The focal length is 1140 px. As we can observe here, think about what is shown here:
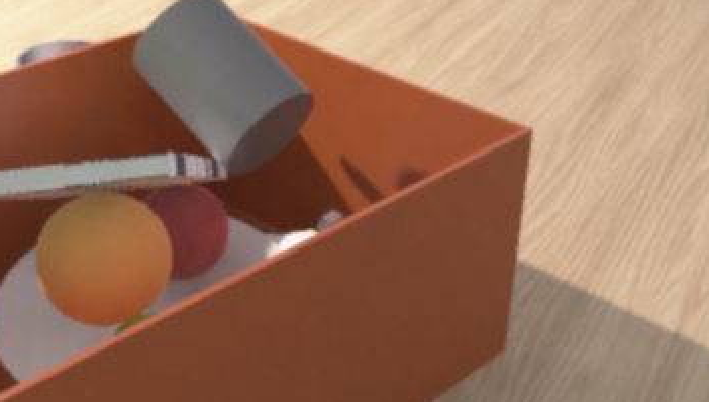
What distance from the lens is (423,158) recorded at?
78.6 cm

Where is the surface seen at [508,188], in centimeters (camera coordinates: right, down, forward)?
(9.6, -0.8, 72.1)

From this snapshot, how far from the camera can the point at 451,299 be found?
2.357 ft

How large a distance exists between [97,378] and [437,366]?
0.939 feet

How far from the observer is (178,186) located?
76.2 centimetres

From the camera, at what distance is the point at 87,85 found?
81.7 centimetres

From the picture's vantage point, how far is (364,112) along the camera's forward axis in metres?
0.81

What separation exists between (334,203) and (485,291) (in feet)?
0.54

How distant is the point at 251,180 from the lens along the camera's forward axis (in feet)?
3.04

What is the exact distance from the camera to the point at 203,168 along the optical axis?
2.210 feet

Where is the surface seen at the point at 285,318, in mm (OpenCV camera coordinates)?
(-36, 61, 594)

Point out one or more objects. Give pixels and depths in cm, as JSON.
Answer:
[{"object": "mug", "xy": [223, 81], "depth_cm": 72.7}, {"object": "book", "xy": [83, 176], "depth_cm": 58.9}]

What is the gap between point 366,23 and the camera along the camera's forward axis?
4.453 feet
